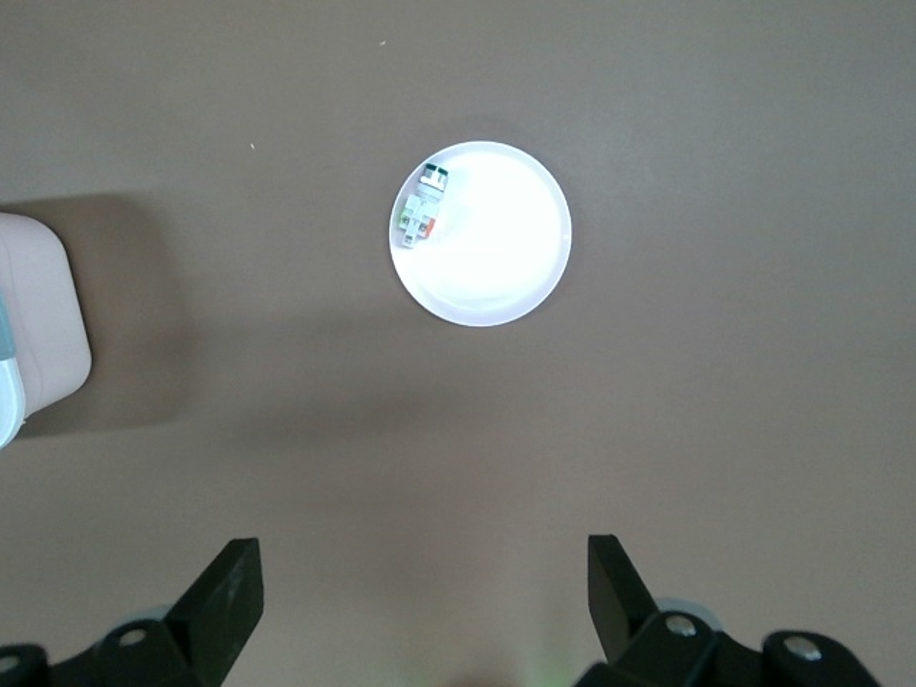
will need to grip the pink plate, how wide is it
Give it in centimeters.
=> That'd be about 18.6 cm.
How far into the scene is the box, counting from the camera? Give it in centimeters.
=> It's roughly 51.4 cm from the lens.
